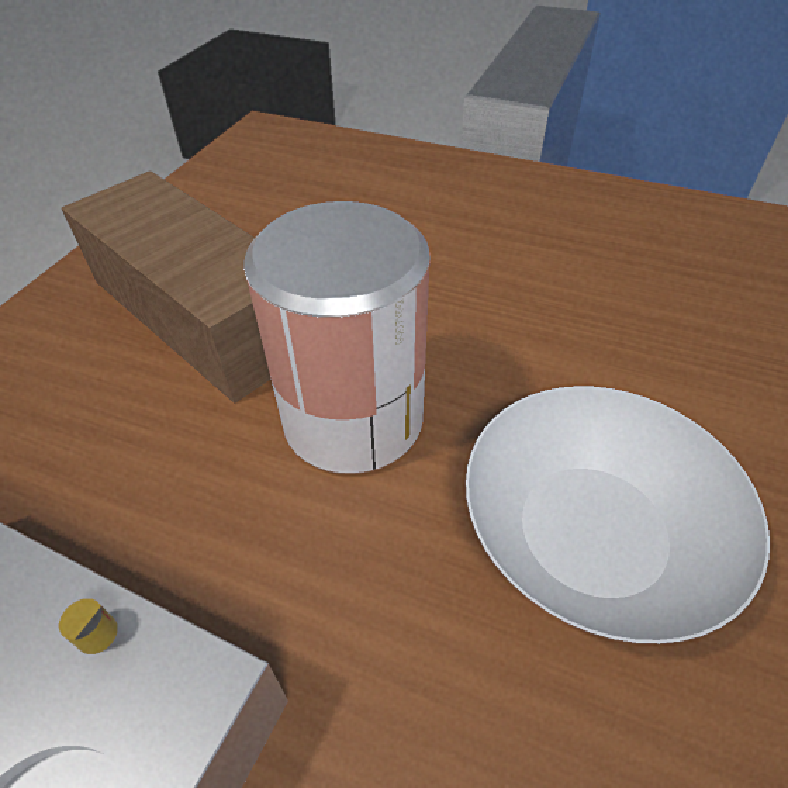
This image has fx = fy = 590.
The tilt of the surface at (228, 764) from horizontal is 90 deg.
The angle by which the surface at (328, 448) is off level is 90 deg.
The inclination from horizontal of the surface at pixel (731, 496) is 52 deg.
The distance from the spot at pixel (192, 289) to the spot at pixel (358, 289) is 12.4 cm.
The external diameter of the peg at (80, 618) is 1.3 cm.
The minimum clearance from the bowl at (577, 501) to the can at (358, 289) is 3.4 cm.
